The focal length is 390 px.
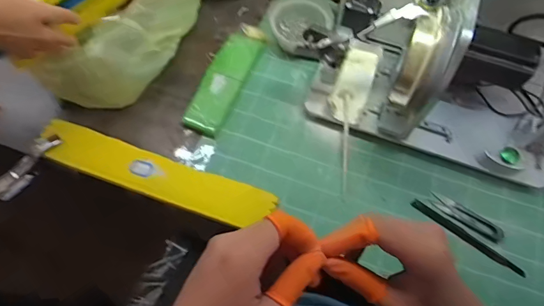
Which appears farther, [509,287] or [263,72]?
[263,72]

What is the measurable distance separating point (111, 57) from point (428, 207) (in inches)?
18.65

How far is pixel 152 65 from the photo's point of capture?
567 mm

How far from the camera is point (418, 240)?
29.2 centimetres

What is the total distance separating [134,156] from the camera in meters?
0.546

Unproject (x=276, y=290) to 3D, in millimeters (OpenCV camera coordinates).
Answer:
(3, 102, 288)

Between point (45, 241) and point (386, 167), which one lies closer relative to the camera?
point (386, 167)

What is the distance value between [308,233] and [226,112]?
1.031 feet

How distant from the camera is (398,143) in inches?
21.73

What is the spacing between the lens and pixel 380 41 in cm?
59.7

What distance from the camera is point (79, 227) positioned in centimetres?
118.4

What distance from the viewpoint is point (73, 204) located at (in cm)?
118.1

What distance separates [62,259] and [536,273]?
116.9 cm

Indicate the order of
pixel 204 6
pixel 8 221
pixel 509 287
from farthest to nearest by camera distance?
pixel 8 221, pixel 204 6, pixel 509 287

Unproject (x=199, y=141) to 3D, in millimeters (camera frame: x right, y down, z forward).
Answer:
(-106, -17, 567)

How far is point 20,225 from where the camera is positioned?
1.094m

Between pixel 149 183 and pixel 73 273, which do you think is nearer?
pixel 149 183

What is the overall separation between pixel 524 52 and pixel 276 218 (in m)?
0.402

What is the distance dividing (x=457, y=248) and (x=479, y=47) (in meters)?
0.259

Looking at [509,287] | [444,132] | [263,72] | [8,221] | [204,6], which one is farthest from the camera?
[8,221]

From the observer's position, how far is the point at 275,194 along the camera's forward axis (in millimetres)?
540

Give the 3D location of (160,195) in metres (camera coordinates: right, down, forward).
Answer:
(-0.149, 0.057, 0.521)

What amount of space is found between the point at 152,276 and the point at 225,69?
32.0 cm
